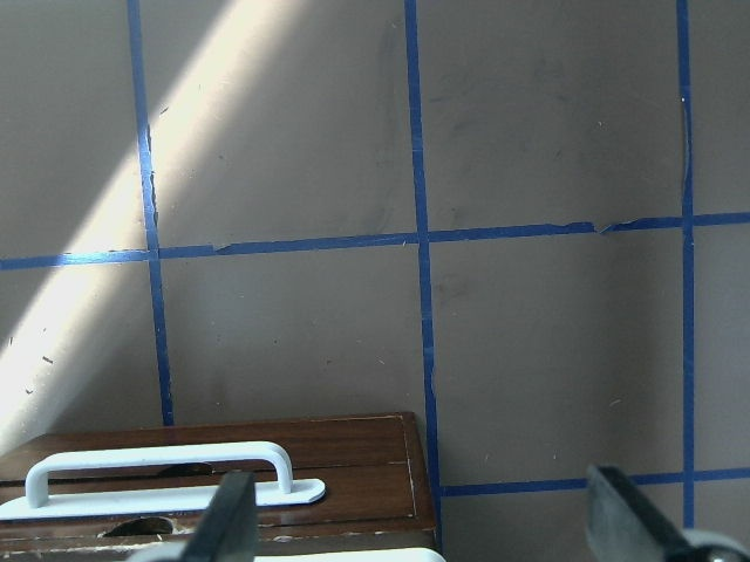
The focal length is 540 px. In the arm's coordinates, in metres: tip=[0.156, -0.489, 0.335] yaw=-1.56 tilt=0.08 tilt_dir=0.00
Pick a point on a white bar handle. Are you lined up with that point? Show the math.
White bar handle: pixel (270, 451)
Spot straight below the gripper: (394, 338)
Offset right in the image ≈ -0.082 m
Offset up in the image ≈ -0.048 m
Image right, in the arm's axes = (cos(yaw), sin(yaw)) = (cos(-1.56), sin(-1.56)) = (0.011, -1.000)
Image up, in the arm's axes = (-sin(yaw), cos(yaw)) = (1.000, 0.011)
Move = offset right × image right + offset up × image up = -0.082 × (0.011, -1.000) + (-0.048) × (1.000, 0.011) = (-0.049, 0.081) m
Goal = tip + move = (0.156, -0.489) + (-0.049, 0.081) = (0.107, -0.408) m
Length of the move = √((-0.049)² + 0.081²) = 0.095 m
Lined up (within 0.02 m)? 0.095 ≥ 0.02, so no
